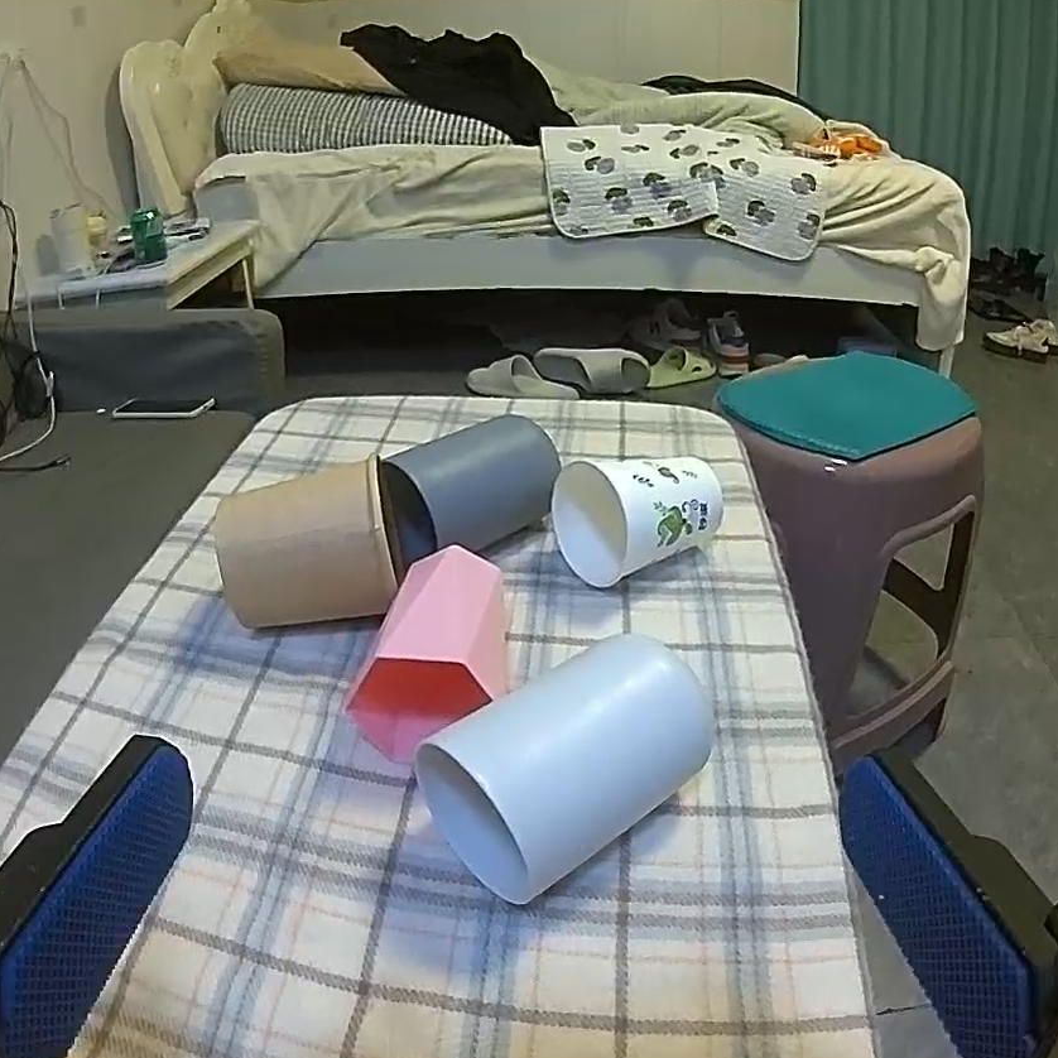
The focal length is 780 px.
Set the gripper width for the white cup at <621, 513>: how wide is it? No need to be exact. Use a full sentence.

The white cup at <621, 513> has a width of 58 millimeters.

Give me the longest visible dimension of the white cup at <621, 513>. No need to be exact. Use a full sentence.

Physically, the white cup at <621, 513> is about 98 millimeters in length.

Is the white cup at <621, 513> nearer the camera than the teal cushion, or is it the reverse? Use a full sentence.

Between the white cup at <621, 513> and the teal cushion, the one closer to the camera is the white cup.

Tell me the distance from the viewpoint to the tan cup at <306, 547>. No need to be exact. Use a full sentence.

In camera coordinates, the tan cup at <306, 547> has a depth of 370 millimeters.

